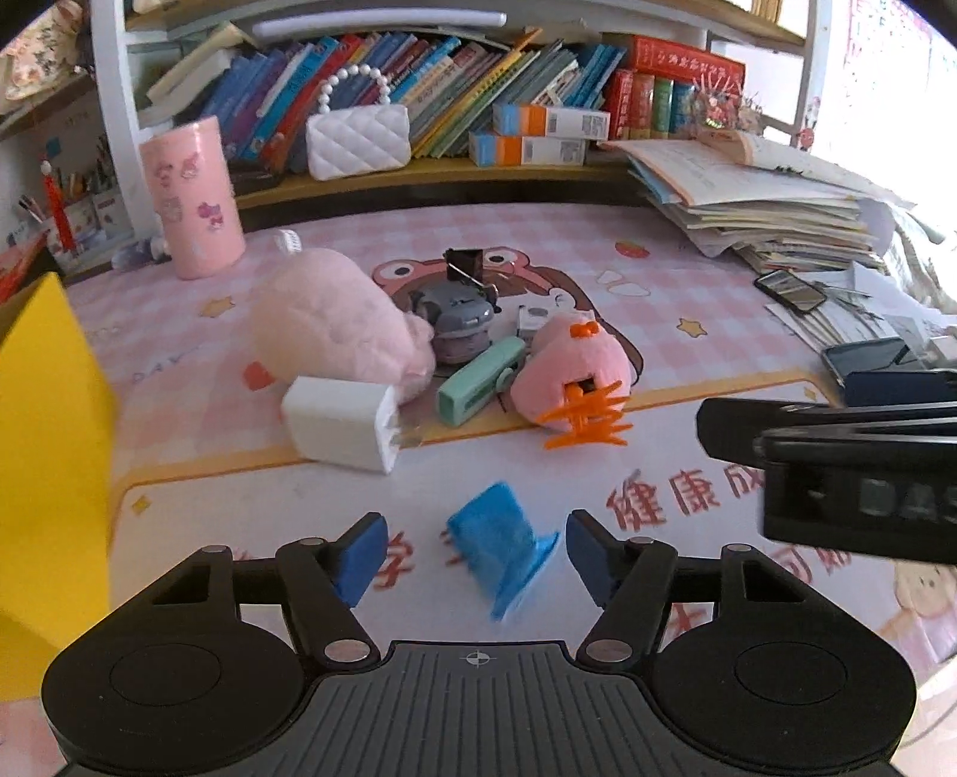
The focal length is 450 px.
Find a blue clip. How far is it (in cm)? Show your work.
Pixel: (500, 544)
Edges: (457, 511), (532, 581)
Span in the image = √((532 − 457)² + (581 − 511)²) = 103 px
Actual span ≈ 4.4 cm
Distance from the camera = focal length × actual span / span in the image = 450 × 4.4 / 103 = 19.2 cm
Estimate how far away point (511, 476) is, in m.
0.230
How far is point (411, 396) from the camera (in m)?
0.243
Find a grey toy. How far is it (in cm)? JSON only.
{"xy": [458, 323], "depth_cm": 25.3}
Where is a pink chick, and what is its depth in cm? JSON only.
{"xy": [575, 371], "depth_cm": 22.2}
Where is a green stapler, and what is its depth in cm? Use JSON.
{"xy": [482, 389], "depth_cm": 24.9}
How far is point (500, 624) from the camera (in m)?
0.174
